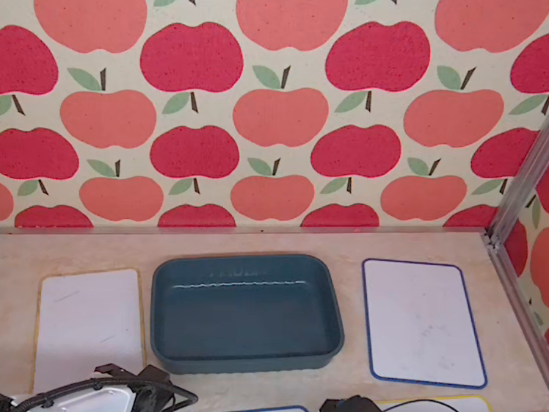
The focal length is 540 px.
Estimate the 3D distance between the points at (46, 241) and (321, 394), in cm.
69.2
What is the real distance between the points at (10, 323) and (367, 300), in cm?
72.7
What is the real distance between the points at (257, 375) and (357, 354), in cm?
20.2
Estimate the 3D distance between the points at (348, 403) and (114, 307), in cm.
55.3
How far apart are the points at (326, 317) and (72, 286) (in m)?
0.531
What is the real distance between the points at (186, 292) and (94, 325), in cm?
19.8
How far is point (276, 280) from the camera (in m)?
1.128
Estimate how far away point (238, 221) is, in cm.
126.3
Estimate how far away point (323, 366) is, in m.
1.005
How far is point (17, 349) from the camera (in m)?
1.038
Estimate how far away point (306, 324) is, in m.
1.054
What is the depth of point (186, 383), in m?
0.982
